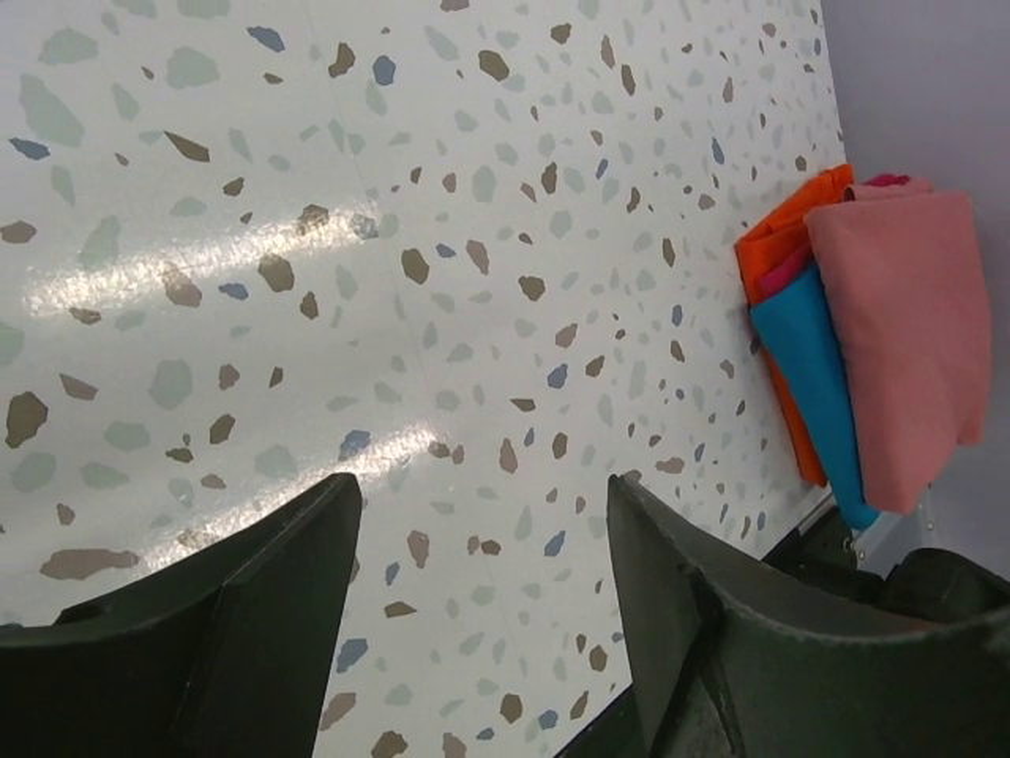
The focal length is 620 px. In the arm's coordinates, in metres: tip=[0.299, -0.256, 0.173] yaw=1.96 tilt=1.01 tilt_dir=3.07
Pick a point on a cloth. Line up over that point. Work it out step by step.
Cloth: at (900, 261)
Where the gripper would land: (288, 443)
Offset right in the picture ≈ 0.420 m
Offset up in the picture ≈ 0.123 m
Picture right, in the arm's axes = (cos(yaw), sin(yaw)) = (cos(1.96), sin(1.96)) = (-0.379, 0.925)
Picture up, in the arm's axes = (-sin(yaw), cos(yaw)) = (-0.925, -0.379)
Move = offset right · picture right + offset up · picture up = 0.420 · (-0.379, 0.925) + 0.123 · (-0.925, -0.379) = (-0.273, 0.342) m
Target = tip + move = (0.299, -0.256) + (-0.273, 0.342) = (0.026, 0.086) m
Distance to move = √((-0.273)² + 0.342²) = 0.438 m
Lined up already (within 0.02 m)? 0.438 ≥ 0.02, so no
